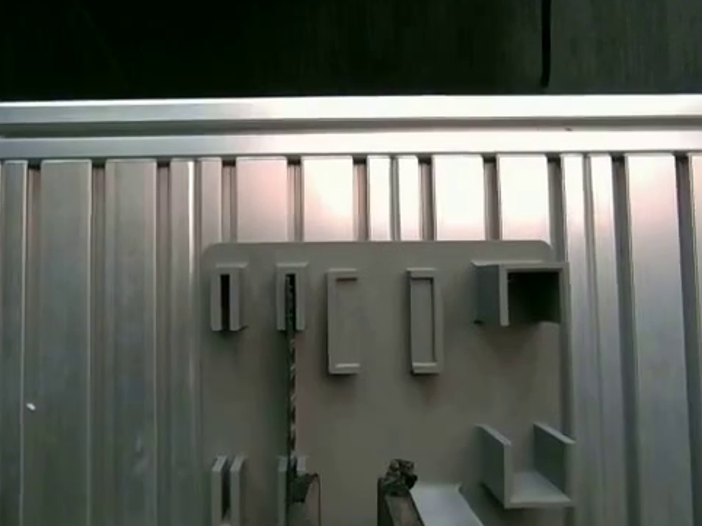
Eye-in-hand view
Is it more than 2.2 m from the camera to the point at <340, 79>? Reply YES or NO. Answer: NO
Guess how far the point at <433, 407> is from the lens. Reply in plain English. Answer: 0.344 m from the camera.
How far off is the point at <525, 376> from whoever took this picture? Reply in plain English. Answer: That's 0.350 m.
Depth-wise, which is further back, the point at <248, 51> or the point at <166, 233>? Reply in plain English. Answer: The point at <248, 51>.
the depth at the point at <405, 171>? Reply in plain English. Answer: The point at <405, 171> sits about 0.354 m away.
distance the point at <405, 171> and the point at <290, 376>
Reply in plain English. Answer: It comes to 0.140 m.
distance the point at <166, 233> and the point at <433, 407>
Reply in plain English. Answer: They're about 0.188 m apart.
